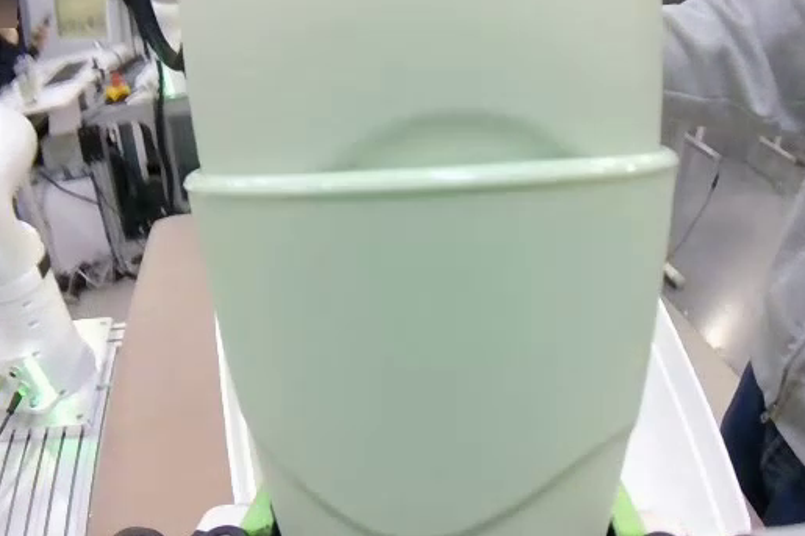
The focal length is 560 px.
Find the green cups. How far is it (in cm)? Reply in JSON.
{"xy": [429, 266], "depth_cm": 5.6}
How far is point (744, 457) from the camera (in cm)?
59.9
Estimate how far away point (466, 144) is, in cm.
5.4
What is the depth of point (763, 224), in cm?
287.4
